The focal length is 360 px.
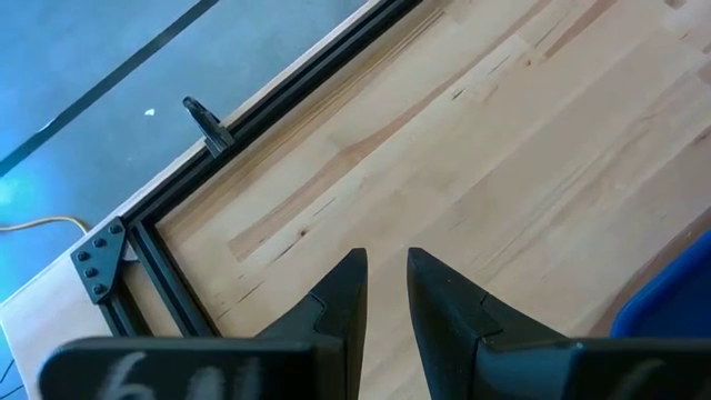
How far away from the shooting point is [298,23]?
1494 millimetres

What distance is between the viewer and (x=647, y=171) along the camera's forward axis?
30.0cm

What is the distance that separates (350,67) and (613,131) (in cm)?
25.5

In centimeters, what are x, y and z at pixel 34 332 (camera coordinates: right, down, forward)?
(-32.4, 13.0, 35.7)

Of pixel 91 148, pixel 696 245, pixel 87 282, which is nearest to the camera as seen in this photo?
pixel 696 245

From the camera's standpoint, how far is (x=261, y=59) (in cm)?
147.9

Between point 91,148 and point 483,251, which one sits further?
point 91,148

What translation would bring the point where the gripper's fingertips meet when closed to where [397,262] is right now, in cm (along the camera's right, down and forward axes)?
(2.4, 3.3, 20.7)

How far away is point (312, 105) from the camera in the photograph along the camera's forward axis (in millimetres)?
374

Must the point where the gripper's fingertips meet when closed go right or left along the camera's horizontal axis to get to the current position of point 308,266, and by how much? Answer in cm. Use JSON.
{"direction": "left", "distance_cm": 5.6}

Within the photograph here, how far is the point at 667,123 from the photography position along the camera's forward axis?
1.011ft

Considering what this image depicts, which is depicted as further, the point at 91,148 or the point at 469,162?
the point at 91,148

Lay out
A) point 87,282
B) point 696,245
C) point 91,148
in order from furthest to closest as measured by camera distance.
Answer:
point 91,148, point 87,282, point 696,245

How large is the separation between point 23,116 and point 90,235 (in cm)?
187.6

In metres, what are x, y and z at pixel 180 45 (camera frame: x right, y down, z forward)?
(-0.791, -0.703, 1.586)

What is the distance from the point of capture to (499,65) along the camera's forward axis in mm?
350

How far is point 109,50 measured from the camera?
166.3 centimetres

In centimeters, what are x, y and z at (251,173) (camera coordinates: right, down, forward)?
(-10.8, -3.0, 36.5)

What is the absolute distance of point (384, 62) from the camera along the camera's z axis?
1.221 feet

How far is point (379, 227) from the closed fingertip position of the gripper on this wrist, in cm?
21.9

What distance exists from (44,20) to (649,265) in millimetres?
2550

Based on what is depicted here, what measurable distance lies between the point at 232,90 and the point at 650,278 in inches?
58.68

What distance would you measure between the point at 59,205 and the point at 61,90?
0.575 meters

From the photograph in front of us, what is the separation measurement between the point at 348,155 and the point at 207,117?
145 millimetres

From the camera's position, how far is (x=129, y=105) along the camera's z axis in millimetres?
1547

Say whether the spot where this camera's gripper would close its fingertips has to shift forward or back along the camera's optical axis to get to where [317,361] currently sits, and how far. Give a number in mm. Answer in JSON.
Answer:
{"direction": "back", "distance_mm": 73}
